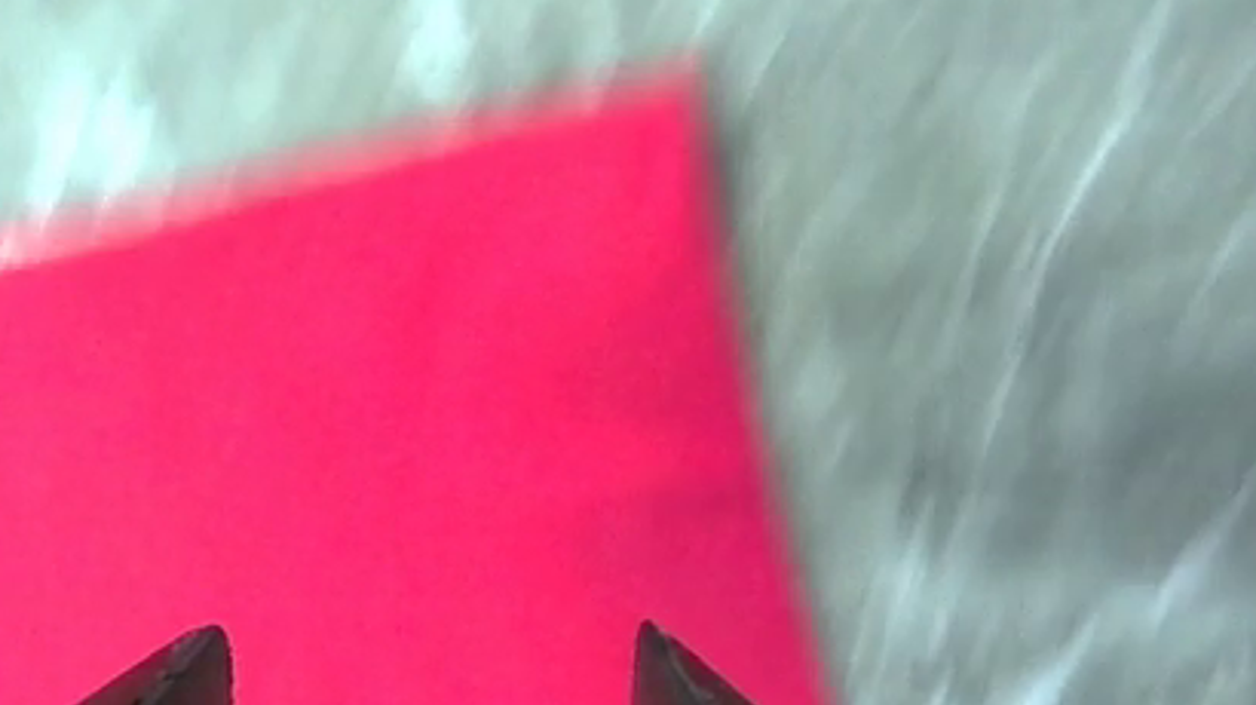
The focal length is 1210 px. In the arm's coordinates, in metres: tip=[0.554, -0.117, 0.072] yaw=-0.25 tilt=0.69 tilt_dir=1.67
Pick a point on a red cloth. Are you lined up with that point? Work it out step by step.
Red cloth: at (399, 421)
Spot straight below the gripper: (527, 550)
Error right in the image ≈ -0.021 m
Error up in the image ≈ 0.021 m
Image right, in the arm's axes = (cos(yaw), sin(yaw)) = (cos(-0.25), sin(-0.25)) = (0.969, -0.247)
Image up, in the arm's axes = (-sin(yaw), cos(yaw)) = (0.247, 0.969)
Move = error right · image right + error up · image up = -0.021 · (0.969, -0.247) + 0.021 · (0.247, 0.969) = (-0.015, 0.026) m
New position = tip + move = (0.554, -0.117) + (-0.015, 0.026) = (0.539, -0.091) m
Length of the move = √((-0.015)² + 0.026²) = 0.030 m
Lined up (within 0.02 m)? 0.030 ≥ 0.02, so no
